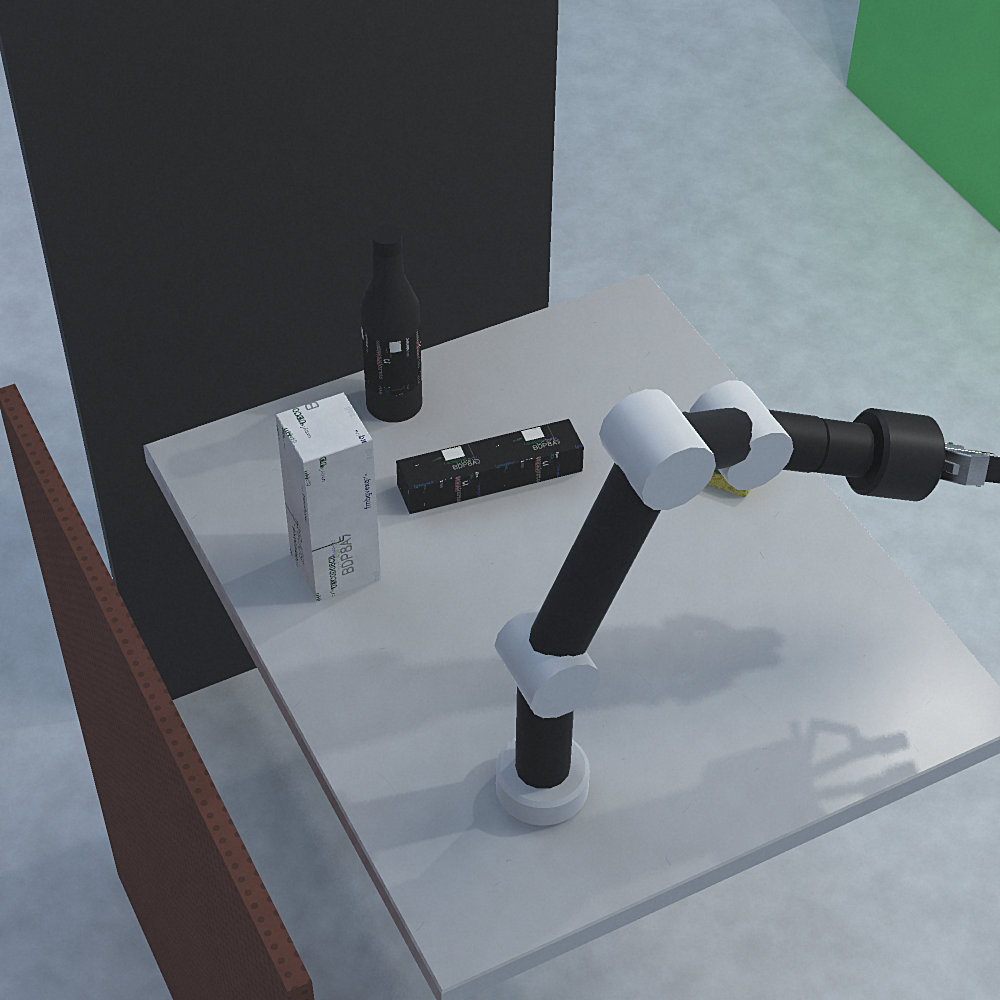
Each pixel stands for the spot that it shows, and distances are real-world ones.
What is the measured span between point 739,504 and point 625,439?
1.782 feet

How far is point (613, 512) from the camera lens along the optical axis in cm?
151.3

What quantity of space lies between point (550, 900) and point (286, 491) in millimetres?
468

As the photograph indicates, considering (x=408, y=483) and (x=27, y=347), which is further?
(x=27, y=347)

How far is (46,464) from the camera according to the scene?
1.858 meters

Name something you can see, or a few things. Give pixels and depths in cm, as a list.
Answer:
- bottle (391, 333): 198.6 cm

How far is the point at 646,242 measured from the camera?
3.449 meters

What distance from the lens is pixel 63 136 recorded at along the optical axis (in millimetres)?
2051

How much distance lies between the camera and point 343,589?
1.917 m

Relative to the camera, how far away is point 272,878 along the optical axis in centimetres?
257.4

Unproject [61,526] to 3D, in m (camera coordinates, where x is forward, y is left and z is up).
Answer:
(1.806, 0.402, -0.024)

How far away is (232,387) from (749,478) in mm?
944

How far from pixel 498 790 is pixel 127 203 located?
2.672ft

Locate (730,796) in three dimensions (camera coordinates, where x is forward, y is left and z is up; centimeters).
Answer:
(176.3, -20.6, -26.5)

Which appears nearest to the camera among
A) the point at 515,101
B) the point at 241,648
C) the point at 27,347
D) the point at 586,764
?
the point at 586,764

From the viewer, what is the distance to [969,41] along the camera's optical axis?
11.033 feet

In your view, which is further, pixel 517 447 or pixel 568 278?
pixel 568 278

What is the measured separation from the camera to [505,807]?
1744 millimetres
